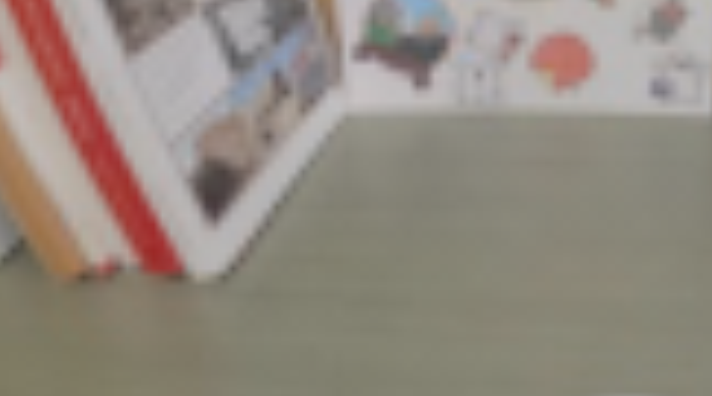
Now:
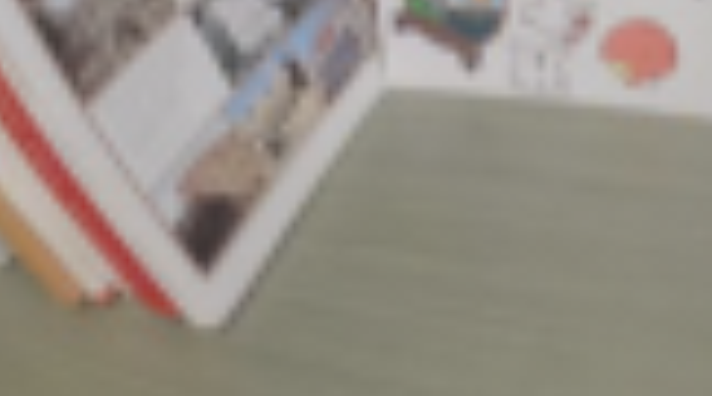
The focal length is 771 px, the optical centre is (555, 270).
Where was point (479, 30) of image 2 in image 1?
[428, 53]
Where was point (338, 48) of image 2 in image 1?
[311, 70]
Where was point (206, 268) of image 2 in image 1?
[213, 218]
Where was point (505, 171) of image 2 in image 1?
[458, 159]
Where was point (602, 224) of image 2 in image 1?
[545, 184]
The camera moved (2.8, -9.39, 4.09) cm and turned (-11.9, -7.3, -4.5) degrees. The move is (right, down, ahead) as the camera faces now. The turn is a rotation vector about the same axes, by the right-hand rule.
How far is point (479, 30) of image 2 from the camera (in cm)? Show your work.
Match in image 1: (428, 53)
Lens distortion: too large to triangulate
Estimated depth ≈ 33.8 cm
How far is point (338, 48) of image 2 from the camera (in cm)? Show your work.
Match in image 1: (311, 70)
Lens distortion: too large to triangulate
Estimated depth ≈ 33.3 cm
